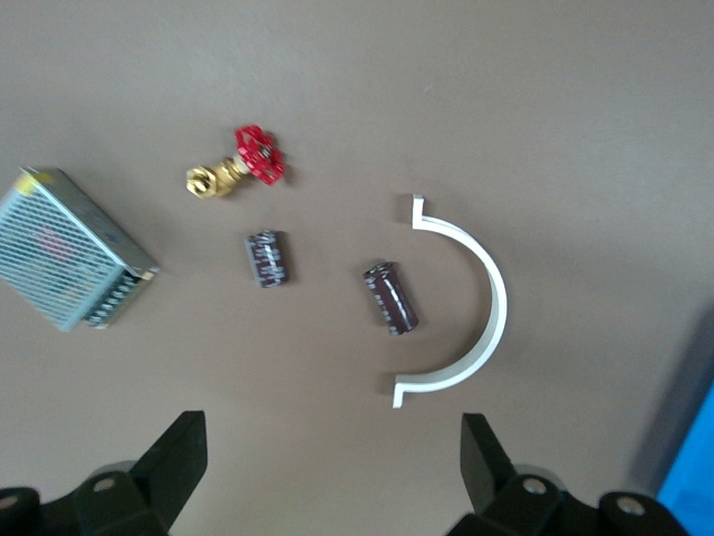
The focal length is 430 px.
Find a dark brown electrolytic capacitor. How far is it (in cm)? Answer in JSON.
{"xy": [383, 281], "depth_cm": 38.5}
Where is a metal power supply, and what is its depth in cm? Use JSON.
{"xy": [68, 257], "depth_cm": 38.7}
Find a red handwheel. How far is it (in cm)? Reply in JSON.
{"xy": [259, 153], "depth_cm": 34.5}
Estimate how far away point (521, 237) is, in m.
0.385
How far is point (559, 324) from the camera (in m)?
0.405
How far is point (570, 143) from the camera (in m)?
0.361
